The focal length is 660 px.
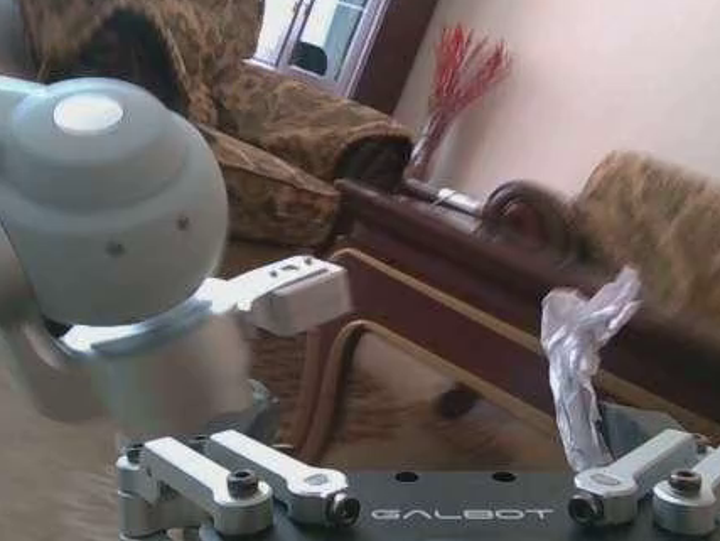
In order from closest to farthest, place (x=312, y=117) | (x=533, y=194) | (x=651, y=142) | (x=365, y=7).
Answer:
(x=312, y=117), (x=533, y=194), (x=651, y=142), (x=365, y=7)

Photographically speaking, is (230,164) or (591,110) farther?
(591,110)

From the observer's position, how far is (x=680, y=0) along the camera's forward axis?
8.892 ft

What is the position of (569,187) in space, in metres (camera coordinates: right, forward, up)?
(0.939, 2.901, 0.373)

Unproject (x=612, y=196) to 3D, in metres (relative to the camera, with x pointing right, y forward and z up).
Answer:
(0.988, 2.511, 0.291)

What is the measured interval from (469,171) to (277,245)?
1.77m

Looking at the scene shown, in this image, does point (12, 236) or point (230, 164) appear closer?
point (12, 236)

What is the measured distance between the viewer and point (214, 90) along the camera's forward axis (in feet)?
6.43

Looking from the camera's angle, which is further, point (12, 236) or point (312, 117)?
point (312, 117)

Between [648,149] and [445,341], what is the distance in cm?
219.6

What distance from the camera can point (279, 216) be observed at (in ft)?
4.92

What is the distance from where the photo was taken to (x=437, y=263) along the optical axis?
980 millimetres

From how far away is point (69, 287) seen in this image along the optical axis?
25.4 centimetres

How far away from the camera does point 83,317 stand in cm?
26.7

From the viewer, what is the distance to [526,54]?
119.94 inches

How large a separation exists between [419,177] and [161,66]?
2.05 m

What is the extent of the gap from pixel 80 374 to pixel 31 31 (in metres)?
0.87

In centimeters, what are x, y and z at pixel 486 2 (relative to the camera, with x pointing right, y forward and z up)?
(61.8, 316.2, 131.1)

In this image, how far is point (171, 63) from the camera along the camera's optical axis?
1136mm

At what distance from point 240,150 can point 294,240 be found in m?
0.27

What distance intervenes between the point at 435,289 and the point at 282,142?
0.93 m

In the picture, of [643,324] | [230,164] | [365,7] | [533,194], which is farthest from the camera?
[365,7]

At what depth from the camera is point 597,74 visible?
2.88m
